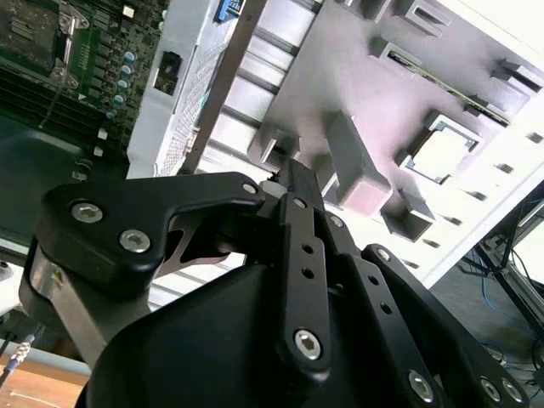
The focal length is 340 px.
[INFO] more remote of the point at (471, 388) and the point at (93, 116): the point at (93, 116)
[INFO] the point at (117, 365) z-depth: 53 millimeters
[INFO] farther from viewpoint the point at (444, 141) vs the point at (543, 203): the point at (543, 203)
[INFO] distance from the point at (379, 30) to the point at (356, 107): 70 millimeters
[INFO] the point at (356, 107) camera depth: 330 millimeters
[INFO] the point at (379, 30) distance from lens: 293 millimeters
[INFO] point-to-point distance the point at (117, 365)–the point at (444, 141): 349 millimeters
